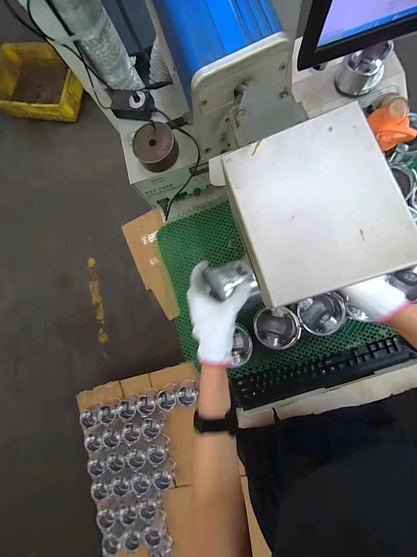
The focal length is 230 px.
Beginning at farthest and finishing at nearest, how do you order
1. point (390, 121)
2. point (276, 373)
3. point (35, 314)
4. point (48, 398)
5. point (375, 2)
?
point (35, 314), point (48, 398), point (276, 373), point (390, 121), point (375, 2)

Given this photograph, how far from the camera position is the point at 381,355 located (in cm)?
59.1

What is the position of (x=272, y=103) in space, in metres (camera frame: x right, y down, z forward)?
(0.047, -0.129, 0.171)

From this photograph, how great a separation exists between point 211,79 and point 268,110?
0.060 meters

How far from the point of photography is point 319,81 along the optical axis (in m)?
0.565

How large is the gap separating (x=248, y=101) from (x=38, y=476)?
1960 mm

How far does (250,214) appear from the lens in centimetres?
15.5

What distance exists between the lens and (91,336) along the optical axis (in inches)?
59.27

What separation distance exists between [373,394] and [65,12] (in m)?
1.038

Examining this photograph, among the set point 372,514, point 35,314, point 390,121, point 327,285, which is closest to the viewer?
point 327,285

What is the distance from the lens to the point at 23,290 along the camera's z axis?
1.664 meters

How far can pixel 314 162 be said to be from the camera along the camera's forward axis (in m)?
0.150

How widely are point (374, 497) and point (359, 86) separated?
74.1 cm

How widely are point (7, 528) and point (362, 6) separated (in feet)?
7.011

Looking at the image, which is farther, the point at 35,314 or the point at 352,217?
the point at 35,314

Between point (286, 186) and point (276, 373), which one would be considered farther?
point (276, 373)

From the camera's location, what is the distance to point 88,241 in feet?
6.203

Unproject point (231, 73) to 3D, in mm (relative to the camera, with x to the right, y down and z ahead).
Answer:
(19, -167, 189)

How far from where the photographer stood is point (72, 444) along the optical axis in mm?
1438

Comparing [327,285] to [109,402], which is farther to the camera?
[109,402]

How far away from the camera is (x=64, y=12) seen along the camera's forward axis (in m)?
0.406

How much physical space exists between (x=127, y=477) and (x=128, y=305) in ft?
3.124

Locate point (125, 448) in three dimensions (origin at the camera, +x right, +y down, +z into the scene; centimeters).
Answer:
(-38.9, 80.1, 109.3)
